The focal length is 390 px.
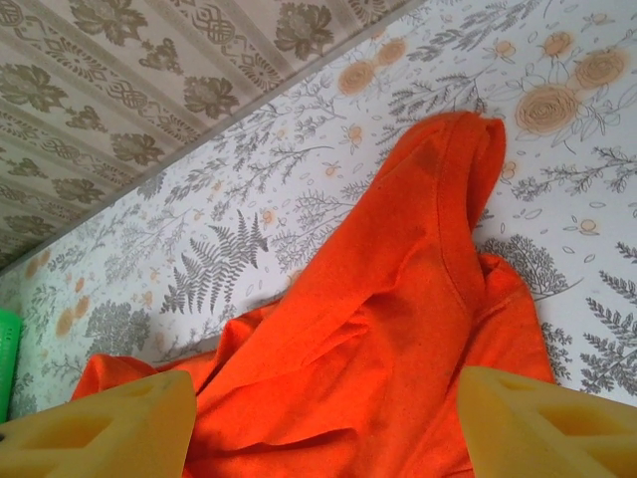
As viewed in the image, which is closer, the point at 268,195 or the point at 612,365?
the point at 612,365

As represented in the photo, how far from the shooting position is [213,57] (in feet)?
1.414

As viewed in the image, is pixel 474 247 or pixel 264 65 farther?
pixel 264 65

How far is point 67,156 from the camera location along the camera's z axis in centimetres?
52.7

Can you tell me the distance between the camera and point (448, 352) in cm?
23.1

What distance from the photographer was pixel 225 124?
1.633ft

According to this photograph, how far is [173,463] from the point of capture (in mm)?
81

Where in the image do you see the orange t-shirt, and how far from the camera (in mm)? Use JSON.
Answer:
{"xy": [398, 369], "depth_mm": 234}

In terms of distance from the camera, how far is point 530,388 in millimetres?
77

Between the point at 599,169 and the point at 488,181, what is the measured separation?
67mm

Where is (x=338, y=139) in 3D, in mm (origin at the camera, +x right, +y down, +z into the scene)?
(17, -95, 373)

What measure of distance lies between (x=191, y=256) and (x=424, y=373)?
296 millimetres

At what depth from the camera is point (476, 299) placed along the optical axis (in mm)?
241

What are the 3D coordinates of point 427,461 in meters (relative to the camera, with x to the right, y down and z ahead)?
(0.066, 0.139, 0.239)

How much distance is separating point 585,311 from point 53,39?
516mm

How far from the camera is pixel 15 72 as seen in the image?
41.1 centimetres

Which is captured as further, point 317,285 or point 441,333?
point 317,285

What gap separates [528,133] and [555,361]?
158mm
